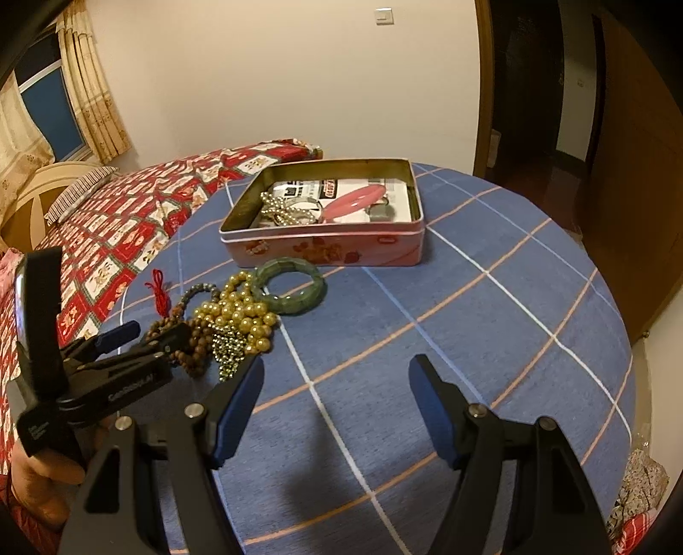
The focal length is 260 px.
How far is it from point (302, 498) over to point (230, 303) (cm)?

16.7

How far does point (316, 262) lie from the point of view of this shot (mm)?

252

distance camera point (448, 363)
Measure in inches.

6.7

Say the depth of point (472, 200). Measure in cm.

28.6

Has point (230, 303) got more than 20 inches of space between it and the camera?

No.

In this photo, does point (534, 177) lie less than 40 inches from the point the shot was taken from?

No.

